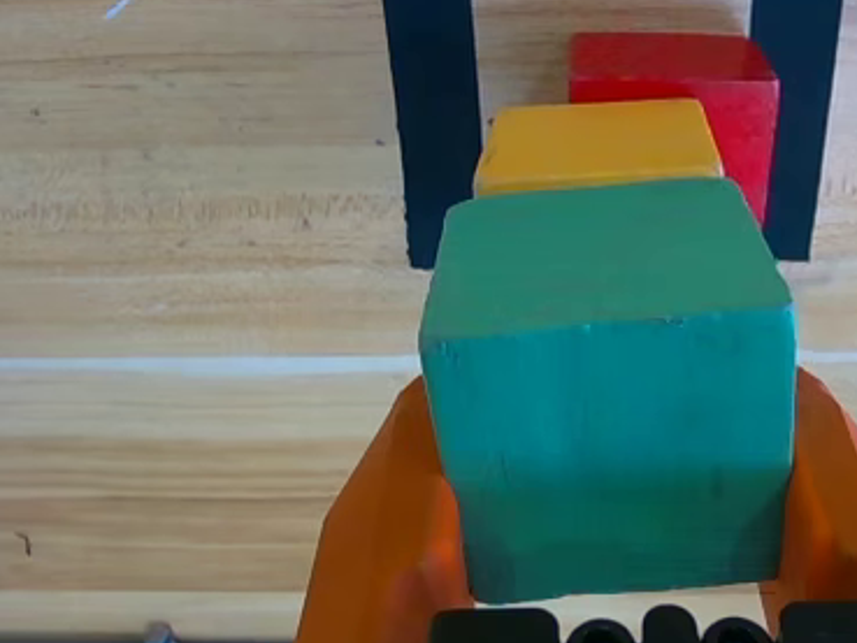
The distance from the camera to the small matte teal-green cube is 10.5 cm.
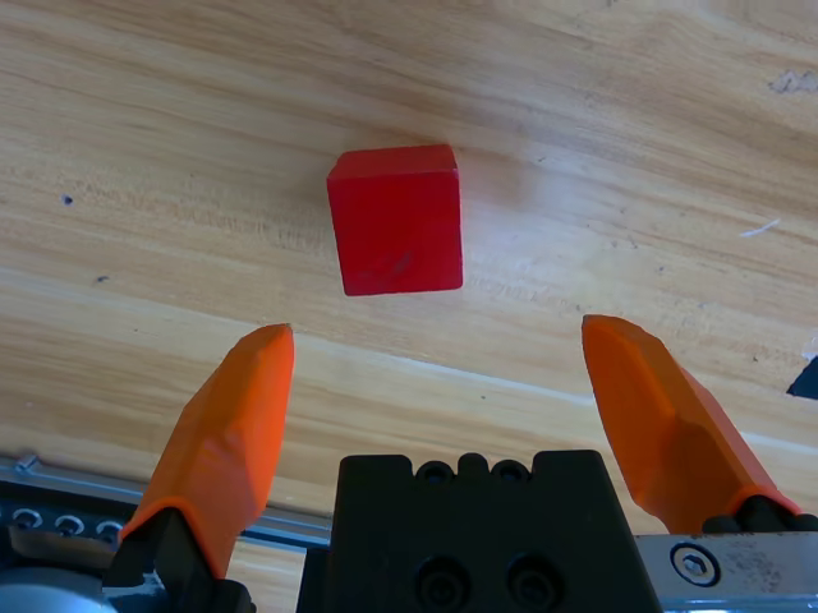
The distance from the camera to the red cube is 15.5 cm.
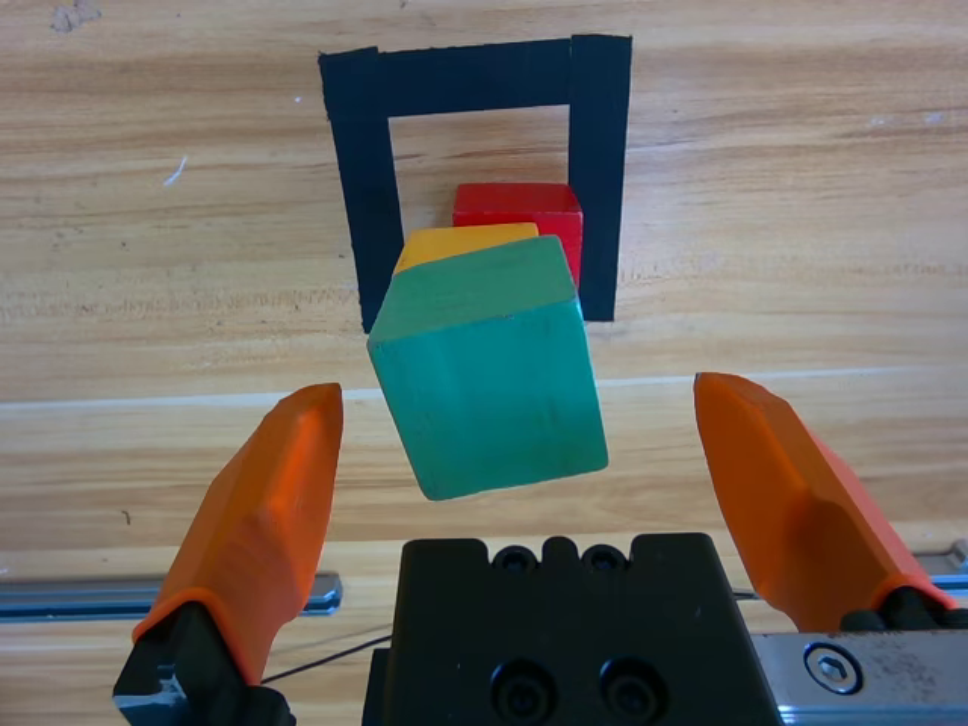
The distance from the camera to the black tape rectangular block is 19.6 cm.
